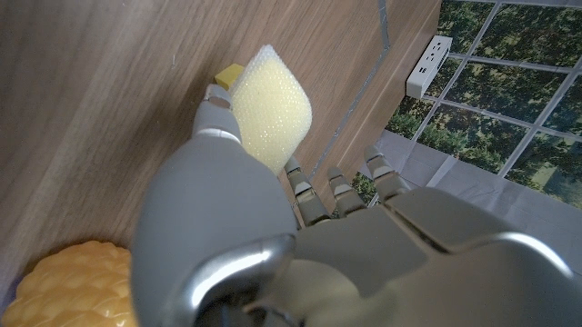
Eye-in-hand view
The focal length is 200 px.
Let me know the depth of the spot at (x=107, y=279). Answer in inches.
6.2 in.

Give an estimate of the distance between the spot at (x=98, y=245) and the spot at (x=451, y=24). Answer in inches.
35.7 in.

Please report the distance between the lens and the spot at (x=98, y=245). Answer in inches.
7.2 in.

Could you estimate how far the spot at (x=444, y=166) is from the camera, in inches?
21.2 in.

Can you tell how far the spot at (x=395, y=81) is from the camera, in inches?
20.6 in.

Which is closer to the camera if you compare the spot at (x=451, y=24) and the spot at (x=179, y=107)?
The spot at (x=179, y=107).

